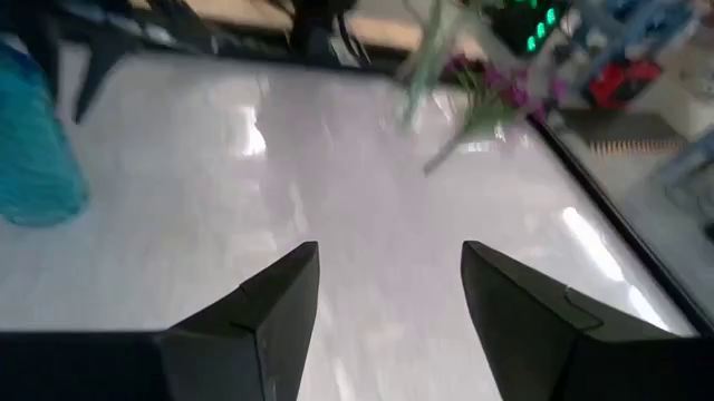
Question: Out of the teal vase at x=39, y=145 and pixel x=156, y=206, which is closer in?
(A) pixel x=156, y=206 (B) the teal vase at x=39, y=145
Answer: B

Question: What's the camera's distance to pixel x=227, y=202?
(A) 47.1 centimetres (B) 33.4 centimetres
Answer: B

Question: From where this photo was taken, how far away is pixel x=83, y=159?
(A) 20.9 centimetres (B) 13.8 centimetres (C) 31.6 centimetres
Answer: C

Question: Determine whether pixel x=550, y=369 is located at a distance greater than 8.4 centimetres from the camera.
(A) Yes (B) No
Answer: B

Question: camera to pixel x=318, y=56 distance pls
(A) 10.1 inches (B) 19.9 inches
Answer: B

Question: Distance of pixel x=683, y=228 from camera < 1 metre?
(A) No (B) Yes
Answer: A

